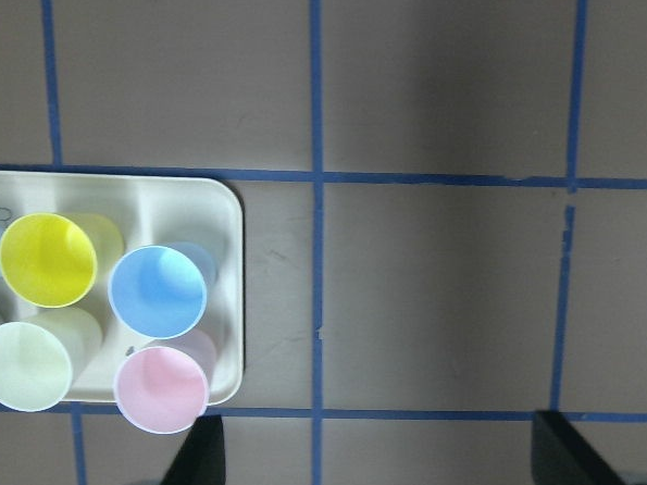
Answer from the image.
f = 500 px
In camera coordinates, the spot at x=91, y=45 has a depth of 45.5 cm.
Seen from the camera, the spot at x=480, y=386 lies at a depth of 51.0 cm.
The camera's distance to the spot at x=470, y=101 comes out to 46.4 cm.
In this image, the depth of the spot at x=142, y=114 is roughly 46.5 cm.
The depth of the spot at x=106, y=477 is 52.3 cm.
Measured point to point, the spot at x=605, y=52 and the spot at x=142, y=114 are 42.8 cm apart.
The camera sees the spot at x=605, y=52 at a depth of 45.7 cm.
